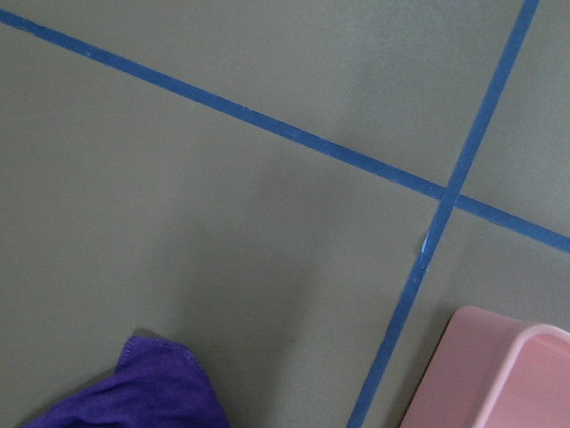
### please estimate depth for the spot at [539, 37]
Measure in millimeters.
291

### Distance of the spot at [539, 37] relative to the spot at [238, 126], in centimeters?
22.4

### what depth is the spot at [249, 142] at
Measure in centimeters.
30.3

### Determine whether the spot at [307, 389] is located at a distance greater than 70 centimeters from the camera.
No.

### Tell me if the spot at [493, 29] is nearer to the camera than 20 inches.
Yes.

